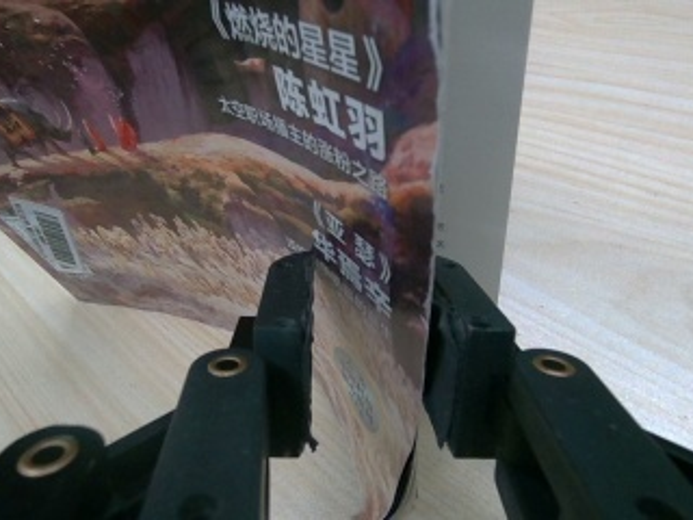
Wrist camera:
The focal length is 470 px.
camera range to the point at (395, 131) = 0.065 m
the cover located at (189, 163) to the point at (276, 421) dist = 0.072 m
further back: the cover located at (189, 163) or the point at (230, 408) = the cover located at (189, 163)
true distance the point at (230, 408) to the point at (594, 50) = 0.292 m
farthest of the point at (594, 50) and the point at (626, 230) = the point at (594, 50)
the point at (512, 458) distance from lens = 0.073 m
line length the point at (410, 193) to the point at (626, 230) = 0.156 m
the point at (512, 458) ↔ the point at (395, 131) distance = 0.052 m
